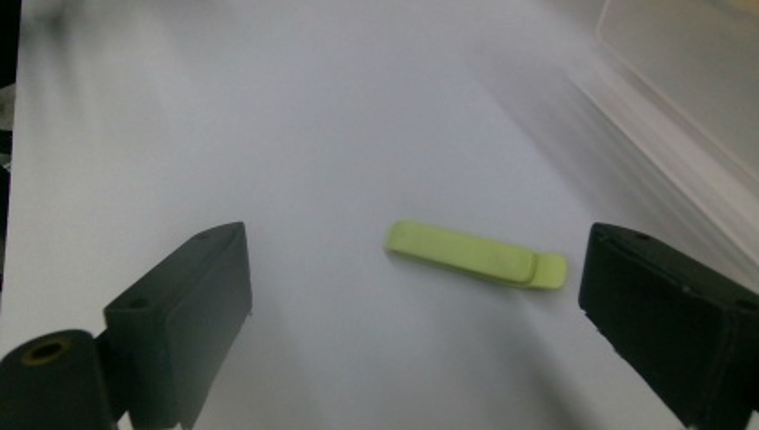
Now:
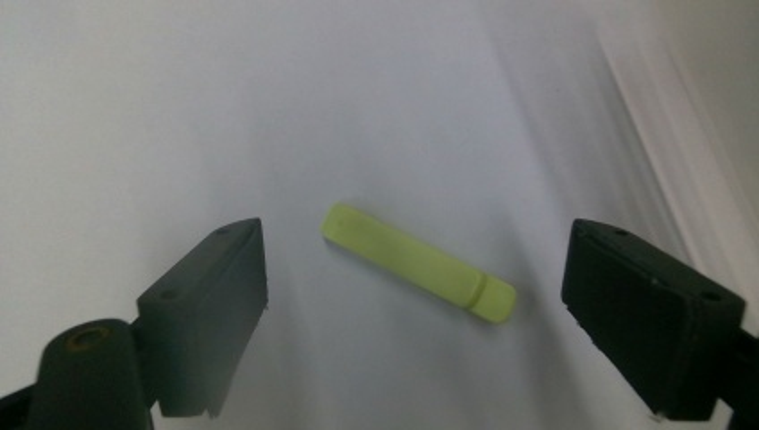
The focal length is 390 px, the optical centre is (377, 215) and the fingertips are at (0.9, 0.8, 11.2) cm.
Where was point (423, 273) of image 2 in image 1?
[481, 259]
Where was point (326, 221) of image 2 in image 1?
[388, 234]
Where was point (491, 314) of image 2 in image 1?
[549, 282]
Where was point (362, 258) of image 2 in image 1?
[421, 263]
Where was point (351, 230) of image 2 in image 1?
[413, 238]
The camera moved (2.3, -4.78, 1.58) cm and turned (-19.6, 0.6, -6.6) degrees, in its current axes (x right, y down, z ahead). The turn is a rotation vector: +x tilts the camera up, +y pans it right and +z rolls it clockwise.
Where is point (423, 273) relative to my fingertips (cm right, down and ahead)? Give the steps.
Match in image 1: (481, 259)
Lens distortion: small
With the camera's turn undone = (481, 259) rotated by (19.6, -0.6, 6.6) degrees = (480, 136)
Shift in y = 136 - 273 = -137 px
Pixels from centre = 136 - 215 = -79 px
Depth = (focal length * move down - pixels from centre * move ahead) / shift = (390 * (-4.78) - (-79) * 1.58) / (-137) = (-1864.2 - (-124.82)) / (-137) = -1739.38 / (-137) = 12.7 cm
Right of the camera = (x - centre x) * depth / focal length = (423 - 377) * 12.7 / 390 = 1.5 cm
Down from the camera = (y - centre y) * depth / focal length = (273 - 215) * 12.7 / 390 = 1.9 cm
Offset = (right, down, depth) - fingertips = (1.5, 1.9, 12.7) - (0.9, 0.8, 11.2) = (0.6, 1.1, 1.5) cm
Is that point where the fingertips would close? maybe
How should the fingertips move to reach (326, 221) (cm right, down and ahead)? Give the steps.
Match in image 1: (388, 234)
Lens distortion: small
With the camera's turn undone = (388, 234) rotated by (19.6, -0.6, 6.6) degrees = (390, 98)
Shift in y = 98 - 221 = -123 px
Pixels from centre = 98 - 215 = -117 px
Depth = (focal length * move down - pixels from centre * move ahead) / shift = (390 * (-4.78) - (-117) * 1.58) / (-123) = (-1864.2 - (-184.86)) / (-123) = -1679.34 / (-123) = 13.7 cm
Right of the camera = (x - centre x) * depth / focal length = (326 - 377) * 13.7 / 390 = -1.8 cm
Down from the camera = (y - centre y) * depth / focal length = (221 - 215) * 13.7 / 390 = 0.2 cm
Offset = (right, down, depth) - fingertips = (-1.8, 0.2, 13.7) - (0.9, 0.8, 11.2) = (-2.7, -0.6, 2.5) cm
Is that point where the fingertips would close? no
